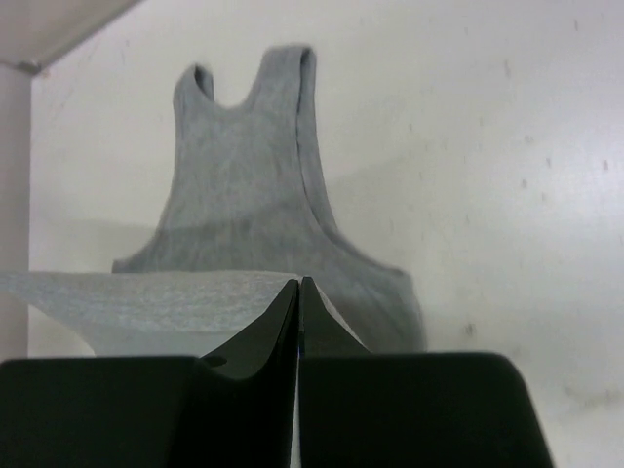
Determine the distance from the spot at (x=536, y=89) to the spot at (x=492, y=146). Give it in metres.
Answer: 0.05 metres.
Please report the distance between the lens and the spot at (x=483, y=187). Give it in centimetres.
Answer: 27 centimetres.
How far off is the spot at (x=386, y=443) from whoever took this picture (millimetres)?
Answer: 29 millimetres.
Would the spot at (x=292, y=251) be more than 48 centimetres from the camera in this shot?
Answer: No.
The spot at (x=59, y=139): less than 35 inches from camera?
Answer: Yes.
